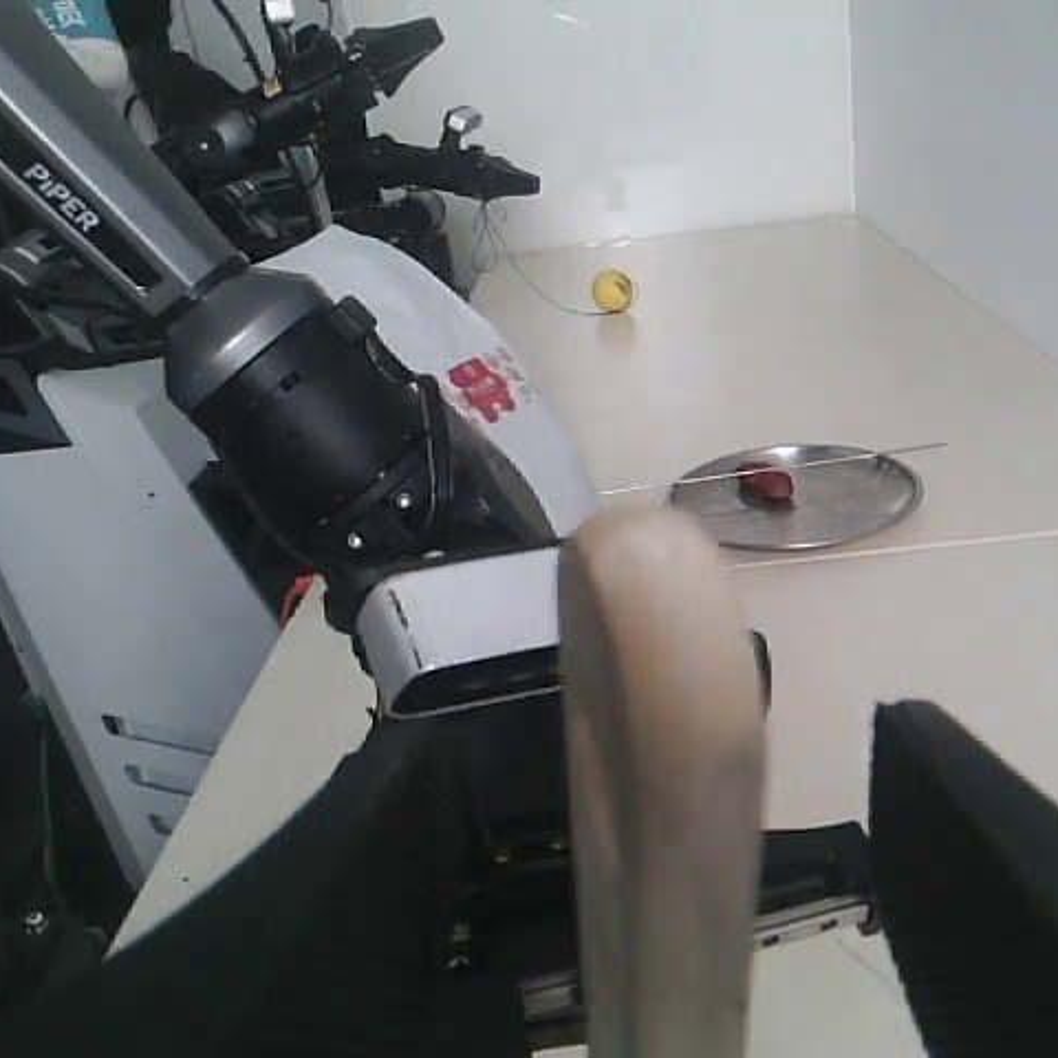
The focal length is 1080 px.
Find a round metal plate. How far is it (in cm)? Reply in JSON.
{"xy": [801, 497], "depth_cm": 86.5}
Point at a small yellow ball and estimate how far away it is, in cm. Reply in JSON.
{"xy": [609, 289], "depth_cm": 151.1}
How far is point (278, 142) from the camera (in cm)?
102.3
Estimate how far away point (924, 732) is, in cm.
10.7
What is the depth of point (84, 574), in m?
1.282
